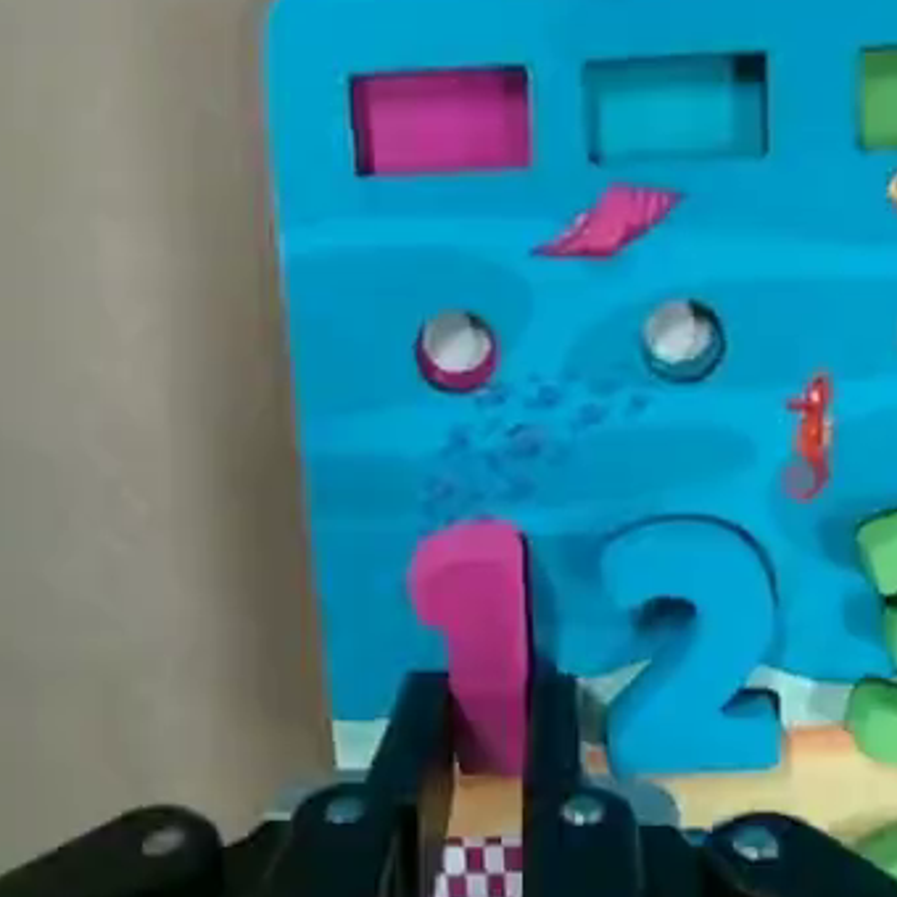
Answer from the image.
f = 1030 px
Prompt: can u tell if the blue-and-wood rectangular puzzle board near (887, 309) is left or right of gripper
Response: Right

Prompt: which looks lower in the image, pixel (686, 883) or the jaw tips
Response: Pixel (686, 883)

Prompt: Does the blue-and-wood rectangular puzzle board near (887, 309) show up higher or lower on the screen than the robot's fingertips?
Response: Higher

